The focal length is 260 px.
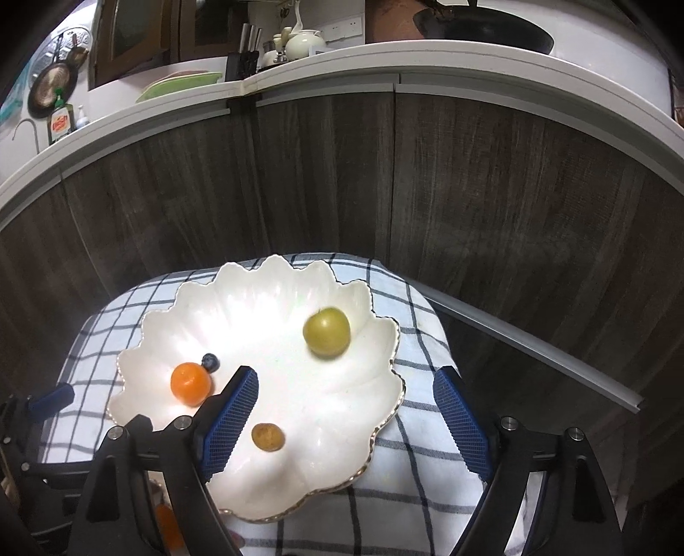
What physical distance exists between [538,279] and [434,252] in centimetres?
17.0

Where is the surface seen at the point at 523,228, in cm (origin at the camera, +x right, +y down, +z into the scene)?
(23.1, -8.5, 27.8)

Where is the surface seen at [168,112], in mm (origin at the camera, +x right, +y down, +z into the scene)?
(-347, -356, 335)

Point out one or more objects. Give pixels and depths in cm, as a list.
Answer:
- metal rail [534, 342]: 34.2 cm
- bowl [324, 453]: 18.6 cm
- plum [326, 331]: 24.9 cm

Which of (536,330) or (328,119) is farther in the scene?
(328,119)

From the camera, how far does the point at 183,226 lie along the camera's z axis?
19.57 inches

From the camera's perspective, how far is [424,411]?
0.723ft

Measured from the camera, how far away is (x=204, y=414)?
0.073m

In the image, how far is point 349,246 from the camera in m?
0.515

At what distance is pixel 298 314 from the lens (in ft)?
0.997

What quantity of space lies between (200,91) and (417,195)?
48.2 cm

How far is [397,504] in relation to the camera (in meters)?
0.157

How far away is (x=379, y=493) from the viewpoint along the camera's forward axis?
6.53 inches

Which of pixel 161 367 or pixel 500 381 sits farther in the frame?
pixel 500 381

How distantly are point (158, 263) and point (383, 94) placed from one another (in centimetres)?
55.2

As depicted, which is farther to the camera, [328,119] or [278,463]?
[328,119]

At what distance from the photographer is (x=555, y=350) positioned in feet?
1.045

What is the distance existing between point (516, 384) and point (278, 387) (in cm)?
42.1
